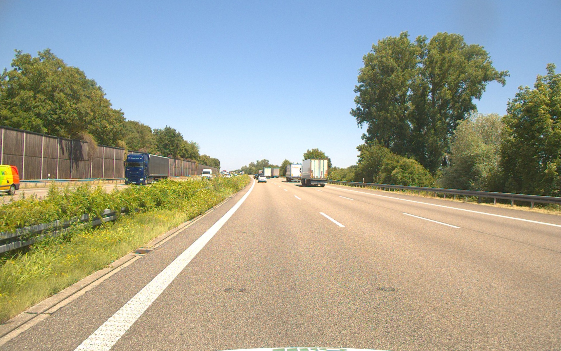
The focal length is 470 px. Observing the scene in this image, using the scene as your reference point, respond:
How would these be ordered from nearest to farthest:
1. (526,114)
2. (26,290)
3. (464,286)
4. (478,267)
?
(26,290) < (464,286) < (478,267) < (526,114)

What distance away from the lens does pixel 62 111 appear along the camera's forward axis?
5476cm

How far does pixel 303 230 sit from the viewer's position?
45.0ft

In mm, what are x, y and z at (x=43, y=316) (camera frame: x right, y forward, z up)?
(-2728, 5317, -1539)

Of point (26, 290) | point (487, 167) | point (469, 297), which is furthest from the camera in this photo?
point (487, 167)

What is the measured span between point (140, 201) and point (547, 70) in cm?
2718

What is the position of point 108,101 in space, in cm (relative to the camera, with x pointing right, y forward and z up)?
(-2897, 7753, 1109)

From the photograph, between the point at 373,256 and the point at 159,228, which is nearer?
the point at 373,256

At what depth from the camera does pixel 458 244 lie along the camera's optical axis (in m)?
11.1

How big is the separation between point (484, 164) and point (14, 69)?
5064 cm

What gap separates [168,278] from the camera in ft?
23.6

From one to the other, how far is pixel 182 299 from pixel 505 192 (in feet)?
99.6

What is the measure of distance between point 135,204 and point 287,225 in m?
4.73

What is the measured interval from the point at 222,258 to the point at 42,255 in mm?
3051

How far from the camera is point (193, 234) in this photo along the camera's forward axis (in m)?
12.6

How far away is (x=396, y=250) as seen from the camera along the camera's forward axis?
10.1 m

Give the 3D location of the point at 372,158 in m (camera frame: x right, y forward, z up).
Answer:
(13.50, 72.42, 2.15)

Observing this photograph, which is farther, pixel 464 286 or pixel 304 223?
pixel 304 223

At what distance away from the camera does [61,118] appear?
5848cm

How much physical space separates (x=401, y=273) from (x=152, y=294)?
4015 mm

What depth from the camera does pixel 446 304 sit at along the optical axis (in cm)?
582

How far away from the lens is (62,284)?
247 inches

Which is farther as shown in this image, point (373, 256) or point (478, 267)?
point (373, 256)
